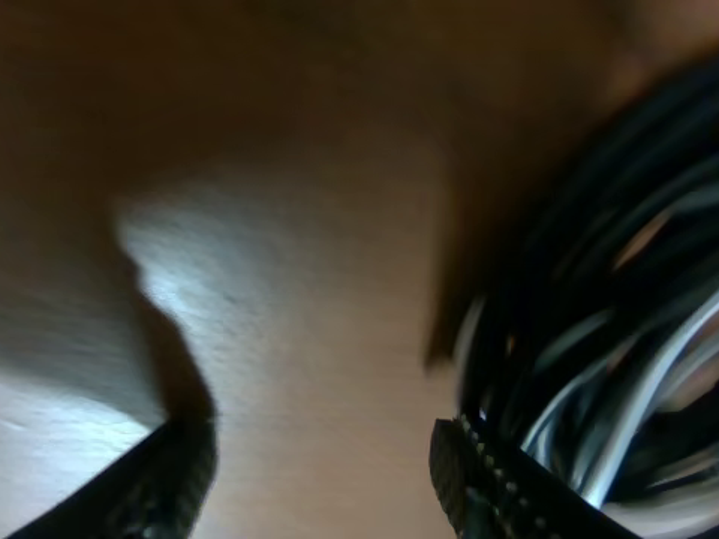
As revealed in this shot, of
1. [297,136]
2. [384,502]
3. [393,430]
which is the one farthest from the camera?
[384,502]

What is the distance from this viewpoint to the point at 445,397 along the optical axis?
117 mm

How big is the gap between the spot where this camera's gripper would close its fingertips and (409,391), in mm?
26

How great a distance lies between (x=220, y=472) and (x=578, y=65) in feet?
0.34

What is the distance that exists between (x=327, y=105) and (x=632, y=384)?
7.7cm

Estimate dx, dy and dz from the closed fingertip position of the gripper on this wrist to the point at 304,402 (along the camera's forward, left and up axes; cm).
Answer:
(0.5, 0.3, 0.7)

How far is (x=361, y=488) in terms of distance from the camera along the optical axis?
0.427 feet

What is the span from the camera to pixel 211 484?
0.344 feet

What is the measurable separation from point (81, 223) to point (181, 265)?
0.049ft

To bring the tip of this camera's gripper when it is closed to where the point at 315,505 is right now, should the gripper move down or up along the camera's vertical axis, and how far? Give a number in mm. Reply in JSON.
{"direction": "down", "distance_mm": 28}

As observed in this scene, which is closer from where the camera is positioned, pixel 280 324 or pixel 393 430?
pixel 280 324

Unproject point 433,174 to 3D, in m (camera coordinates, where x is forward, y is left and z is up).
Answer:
(0.077, -0.011, 0.015)

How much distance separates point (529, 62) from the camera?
0.07 m

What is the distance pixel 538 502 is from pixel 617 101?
62 millimetres

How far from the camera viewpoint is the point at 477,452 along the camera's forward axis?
83 mm

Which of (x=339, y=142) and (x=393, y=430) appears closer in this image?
(x=339, y=142)

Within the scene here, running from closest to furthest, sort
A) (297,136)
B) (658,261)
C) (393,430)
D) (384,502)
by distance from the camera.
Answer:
(297,136), (658,261), (393,430), (384,502)

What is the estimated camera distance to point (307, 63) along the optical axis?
61mm

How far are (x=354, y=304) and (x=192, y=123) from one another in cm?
4.3

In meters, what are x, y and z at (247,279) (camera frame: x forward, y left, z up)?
(0.077, 0.018, -0.002)

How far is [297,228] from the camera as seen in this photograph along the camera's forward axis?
0.244 ft

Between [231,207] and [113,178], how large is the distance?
0.63 inches

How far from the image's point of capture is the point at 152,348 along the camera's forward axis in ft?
0.26

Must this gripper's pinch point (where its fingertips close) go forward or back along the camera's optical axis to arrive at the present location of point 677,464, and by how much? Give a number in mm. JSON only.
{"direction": "forward", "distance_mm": 35}

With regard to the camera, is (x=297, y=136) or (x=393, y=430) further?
(x=393, y=430)

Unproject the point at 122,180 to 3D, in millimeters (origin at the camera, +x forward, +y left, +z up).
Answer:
(61, 31, 12)

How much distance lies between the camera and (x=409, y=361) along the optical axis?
0.10 m
